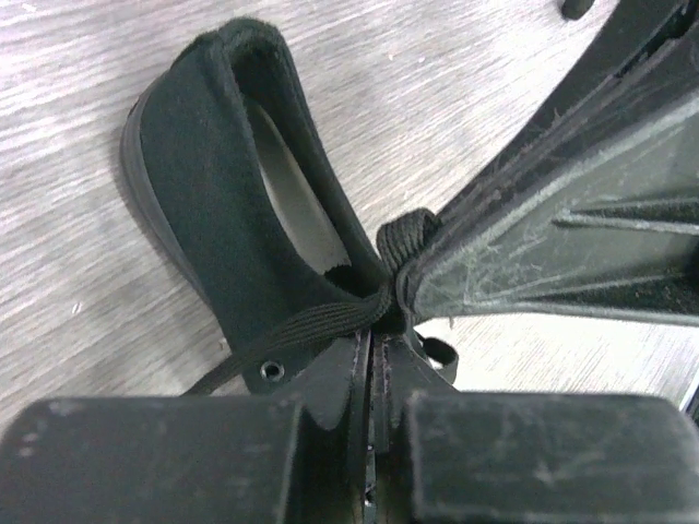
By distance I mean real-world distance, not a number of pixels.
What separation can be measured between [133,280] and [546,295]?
143mm

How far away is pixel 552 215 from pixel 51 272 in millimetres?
158

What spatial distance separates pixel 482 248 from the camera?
0.095m

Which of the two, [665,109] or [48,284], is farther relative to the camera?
[48,284]

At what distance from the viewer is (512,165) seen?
98mm

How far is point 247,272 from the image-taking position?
0.493 ft

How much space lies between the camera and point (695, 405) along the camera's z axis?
0.432 meters

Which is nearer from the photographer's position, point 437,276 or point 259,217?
point 437,276

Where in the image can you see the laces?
[321,322]

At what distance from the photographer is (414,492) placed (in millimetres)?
31

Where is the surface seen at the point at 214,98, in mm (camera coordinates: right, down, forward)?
(-36, -44, 130)

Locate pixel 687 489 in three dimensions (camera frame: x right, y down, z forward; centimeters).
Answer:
(2.2, 1.5, 2.9)

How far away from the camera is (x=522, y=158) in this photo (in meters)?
0.097

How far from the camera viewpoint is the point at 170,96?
0.136 meters

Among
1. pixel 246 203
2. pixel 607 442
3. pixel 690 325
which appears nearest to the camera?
pixel 607 442

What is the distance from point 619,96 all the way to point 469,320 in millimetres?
198

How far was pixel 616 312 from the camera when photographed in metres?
0.105

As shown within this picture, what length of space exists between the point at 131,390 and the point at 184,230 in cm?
6.8
